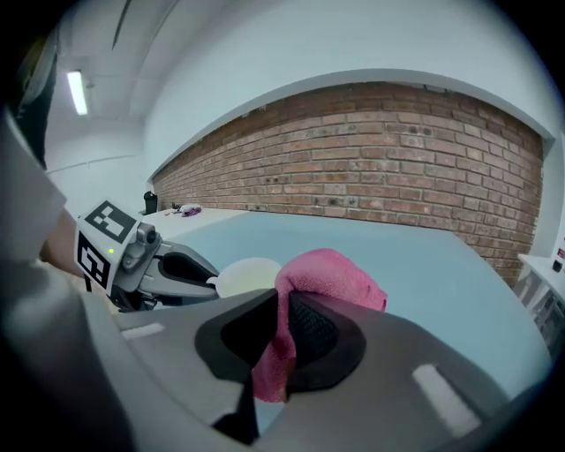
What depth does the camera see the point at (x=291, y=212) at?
around 783 millimetres
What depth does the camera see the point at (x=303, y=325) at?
around 79 millimetres
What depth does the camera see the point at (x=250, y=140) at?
around 774 millimetres
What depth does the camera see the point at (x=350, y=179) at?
around 576 millimetres
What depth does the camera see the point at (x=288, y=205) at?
around 782 millimetres
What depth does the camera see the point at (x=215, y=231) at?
around 573 millimetres
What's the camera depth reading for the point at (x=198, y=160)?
around 1120 millimetres
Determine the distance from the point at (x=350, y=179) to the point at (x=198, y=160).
around 1374 millimetres
